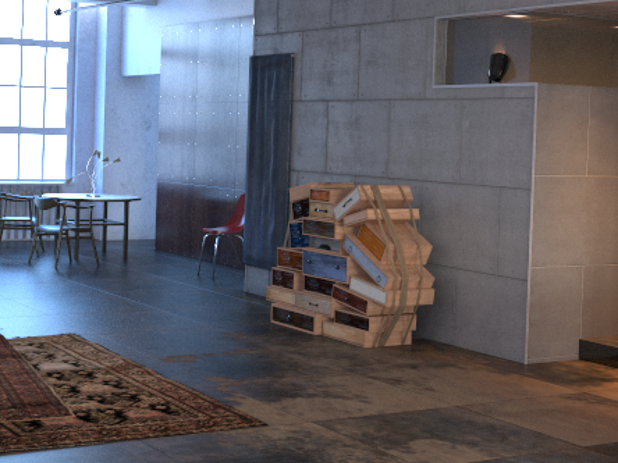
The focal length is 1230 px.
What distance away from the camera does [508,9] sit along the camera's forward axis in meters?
9.58

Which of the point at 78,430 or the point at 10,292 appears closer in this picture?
the point at 78,430

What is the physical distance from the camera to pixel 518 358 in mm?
9576

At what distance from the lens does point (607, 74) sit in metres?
10.0

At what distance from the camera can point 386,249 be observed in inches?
388

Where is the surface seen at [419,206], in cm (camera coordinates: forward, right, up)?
(1059, 95, 22)

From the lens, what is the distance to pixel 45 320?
423 inches

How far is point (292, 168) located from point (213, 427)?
5.56m

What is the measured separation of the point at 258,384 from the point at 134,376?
33.1 inches

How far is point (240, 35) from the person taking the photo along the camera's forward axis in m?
15.3

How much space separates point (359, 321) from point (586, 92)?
101 inches

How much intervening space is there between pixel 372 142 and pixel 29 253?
6.75 metres

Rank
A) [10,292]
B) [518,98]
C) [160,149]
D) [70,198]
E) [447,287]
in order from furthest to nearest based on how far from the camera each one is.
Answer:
[160,149], [70,198], [10,292], [447,287], [518,98]

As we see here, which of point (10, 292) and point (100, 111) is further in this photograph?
point (100, 111)

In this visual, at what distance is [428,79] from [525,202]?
1.59 meters

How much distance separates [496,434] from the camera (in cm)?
721

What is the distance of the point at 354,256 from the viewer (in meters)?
10.1

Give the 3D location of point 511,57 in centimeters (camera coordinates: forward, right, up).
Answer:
(973, 160, 138)

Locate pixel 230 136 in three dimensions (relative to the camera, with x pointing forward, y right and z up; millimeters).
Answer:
(15539, -997, 1201)

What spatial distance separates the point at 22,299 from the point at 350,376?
4.45 meters

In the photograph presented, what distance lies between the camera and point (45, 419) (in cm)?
707

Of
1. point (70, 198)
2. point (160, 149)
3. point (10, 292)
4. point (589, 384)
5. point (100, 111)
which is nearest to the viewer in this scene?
point (589, 384)

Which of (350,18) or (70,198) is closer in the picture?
(350,18)
